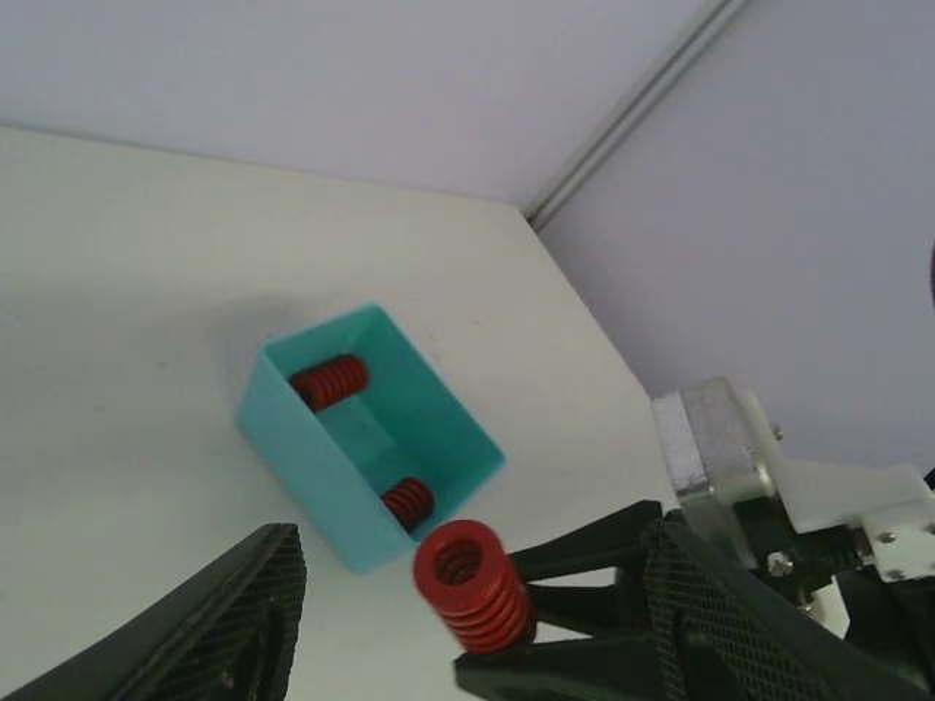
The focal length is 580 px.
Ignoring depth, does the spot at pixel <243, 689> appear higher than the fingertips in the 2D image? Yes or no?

No.

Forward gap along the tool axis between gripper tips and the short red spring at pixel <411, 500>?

0.221 meters.

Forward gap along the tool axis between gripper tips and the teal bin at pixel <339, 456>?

0.180 meters.

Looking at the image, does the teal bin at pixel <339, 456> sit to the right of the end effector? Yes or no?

No.

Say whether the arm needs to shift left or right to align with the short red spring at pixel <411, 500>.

Left.

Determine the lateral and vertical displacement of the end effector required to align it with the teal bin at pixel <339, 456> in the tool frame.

Left by 0.067 meters and down by 0.107 meters.

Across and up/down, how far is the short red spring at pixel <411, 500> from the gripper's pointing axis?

Left by 0.035 meters and down by 0.169 meters.

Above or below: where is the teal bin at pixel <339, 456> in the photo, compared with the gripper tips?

Above.

